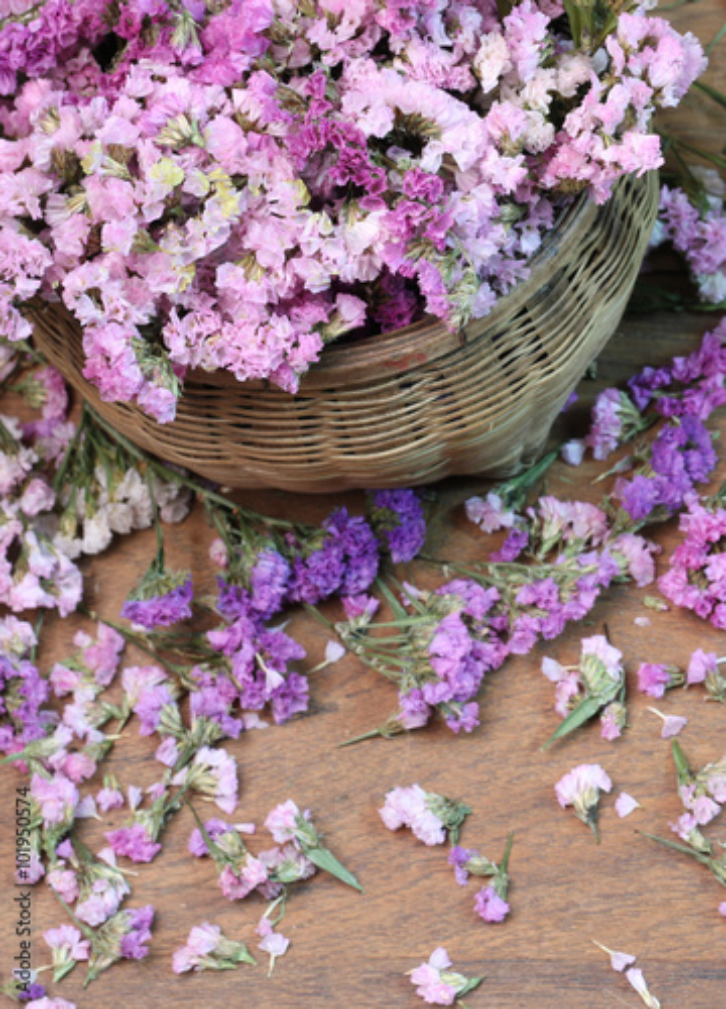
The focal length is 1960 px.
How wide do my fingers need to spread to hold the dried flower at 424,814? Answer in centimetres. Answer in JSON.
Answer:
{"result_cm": 1.5}
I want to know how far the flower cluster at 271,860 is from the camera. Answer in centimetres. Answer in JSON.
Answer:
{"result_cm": 62.8}
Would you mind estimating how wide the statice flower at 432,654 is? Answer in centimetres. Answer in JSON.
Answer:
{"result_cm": 4.6}
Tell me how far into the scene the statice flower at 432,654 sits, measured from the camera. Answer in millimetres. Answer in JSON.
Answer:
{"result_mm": 633}
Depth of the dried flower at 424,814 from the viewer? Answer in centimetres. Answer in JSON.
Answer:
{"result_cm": 62.4}
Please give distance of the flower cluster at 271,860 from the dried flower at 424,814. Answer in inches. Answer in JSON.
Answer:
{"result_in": 2.0}
